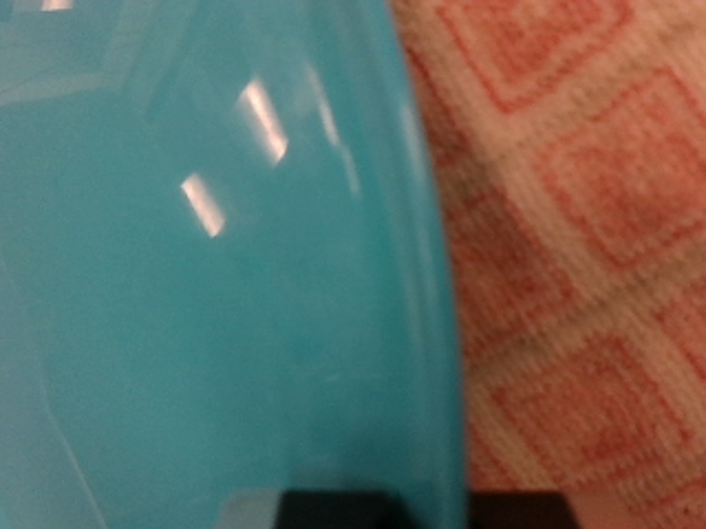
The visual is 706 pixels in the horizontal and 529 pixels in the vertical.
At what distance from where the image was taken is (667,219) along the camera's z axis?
7.6cm

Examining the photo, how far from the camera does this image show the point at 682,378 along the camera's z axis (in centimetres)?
7.9

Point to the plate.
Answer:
(199, 265)

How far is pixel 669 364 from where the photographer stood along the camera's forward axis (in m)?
0.080

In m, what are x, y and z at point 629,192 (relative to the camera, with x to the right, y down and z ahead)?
(0.030, -0.008, 0.077)

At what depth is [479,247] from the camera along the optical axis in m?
0.086

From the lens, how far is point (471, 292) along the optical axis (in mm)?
87

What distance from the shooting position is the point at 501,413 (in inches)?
3.50

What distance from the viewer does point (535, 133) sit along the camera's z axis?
0.081 m

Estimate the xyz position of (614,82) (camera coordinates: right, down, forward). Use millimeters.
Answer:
(28, -20, 76)

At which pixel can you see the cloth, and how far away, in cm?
(585, 243), 8.0 cm

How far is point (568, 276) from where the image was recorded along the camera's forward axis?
0.082 m

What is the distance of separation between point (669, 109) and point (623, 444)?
0.131ft
